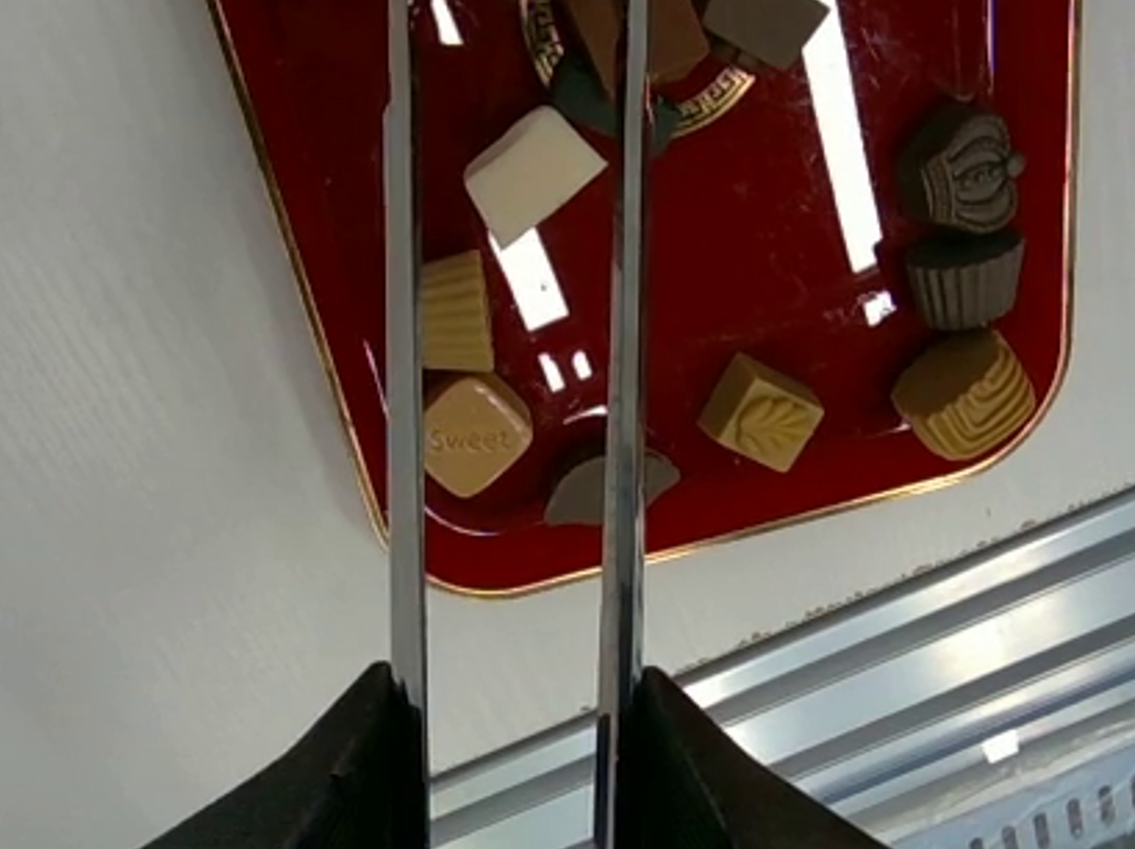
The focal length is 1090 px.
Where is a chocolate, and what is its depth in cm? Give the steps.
Position in the image: (958, 170)
Endpoints: (899, 155), (1019, 177)
Size in the image = √((1019 - 899)² + (177 - 155)²) = 122 px
Actual size ≈ 2.6 cm
Depth = focal length · actual size / size in the image = 1090 · 2.6 / 122 = 23.2 cm
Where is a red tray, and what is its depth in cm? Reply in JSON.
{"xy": [778, 228], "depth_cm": 24.8}
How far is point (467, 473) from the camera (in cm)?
25.4
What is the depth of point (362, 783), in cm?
11.1
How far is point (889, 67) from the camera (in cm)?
23.5
